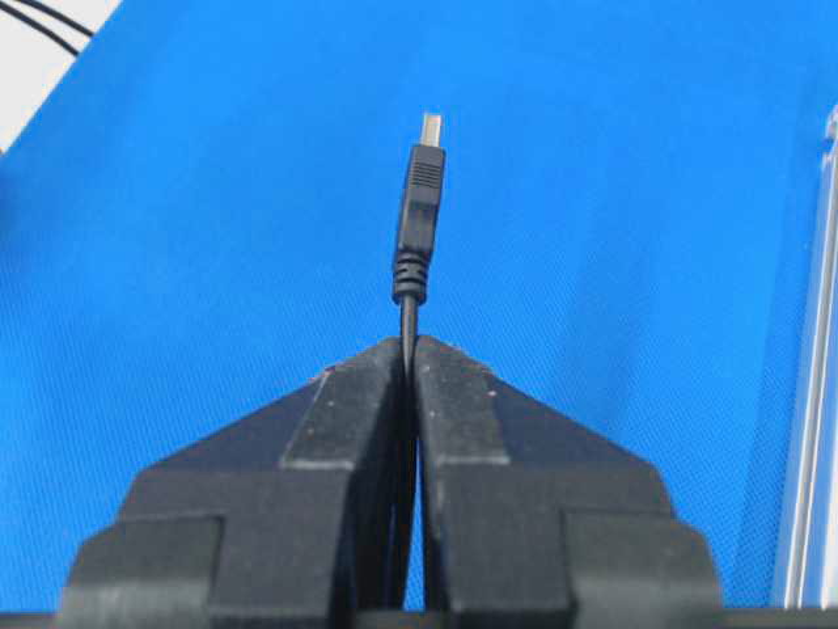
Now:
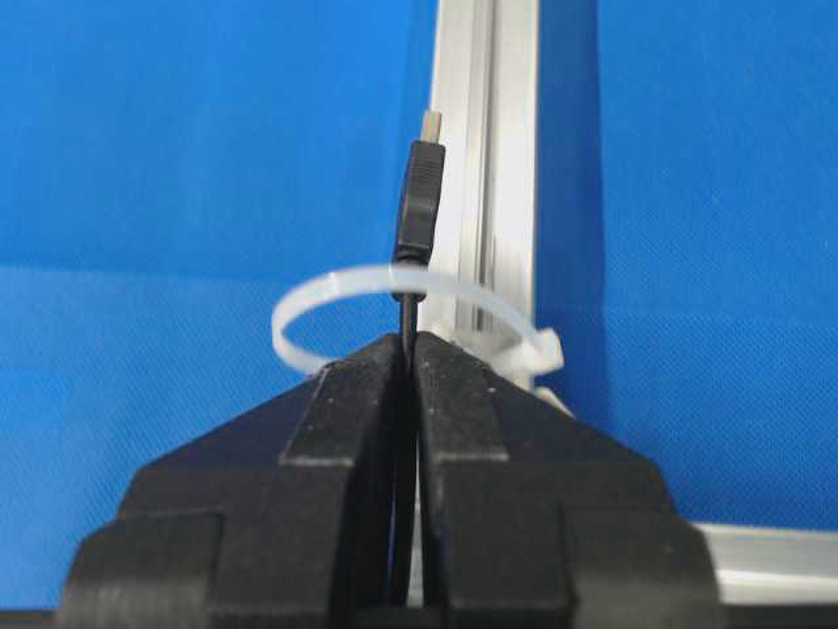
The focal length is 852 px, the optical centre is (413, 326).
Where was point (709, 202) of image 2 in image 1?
out of view
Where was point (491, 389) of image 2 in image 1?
on the gripper
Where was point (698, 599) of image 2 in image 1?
on the gripper
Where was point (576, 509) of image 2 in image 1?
on the gripper
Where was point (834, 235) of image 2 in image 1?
out of view
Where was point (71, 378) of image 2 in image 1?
out of view
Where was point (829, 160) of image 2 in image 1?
out of view
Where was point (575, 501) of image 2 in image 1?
on the gripper
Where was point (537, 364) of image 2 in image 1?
out of view
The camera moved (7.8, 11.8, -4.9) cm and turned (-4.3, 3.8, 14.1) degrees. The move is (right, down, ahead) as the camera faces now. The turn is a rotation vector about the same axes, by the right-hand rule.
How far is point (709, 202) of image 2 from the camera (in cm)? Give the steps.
In image 1: out of view, so can't triangulate
Estimated depth: about 24.8 cm
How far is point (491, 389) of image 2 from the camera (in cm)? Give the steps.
In image 1: it moves with the camera, so can't triangulate
Estimated depth: about 11.1 cm
